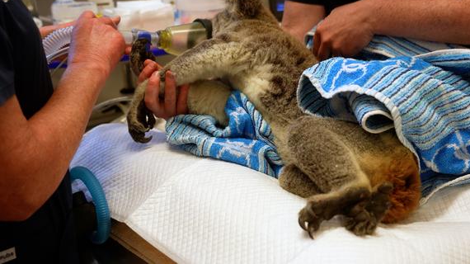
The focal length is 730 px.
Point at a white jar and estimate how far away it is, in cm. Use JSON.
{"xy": [61, 5], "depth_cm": 239.7}
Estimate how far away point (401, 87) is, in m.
1.381
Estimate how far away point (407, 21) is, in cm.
159.5
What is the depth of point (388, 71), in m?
1.419
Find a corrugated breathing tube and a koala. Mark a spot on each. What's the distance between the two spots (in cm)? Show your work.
Corrugated breathing tube: at (96, 201), depth ≈ 149.6 cm
Koala: at (298, 135), depth ≈ 144.6 cm
Gap in the image plane ≈ 43.4 cm
Depth gap = 149.6 - 144.6 = 5.0 cm
Straight-line distance = √(gap in the image plane² + depth gap²) = √(43.4² + 5.0²) = 43.7 cm
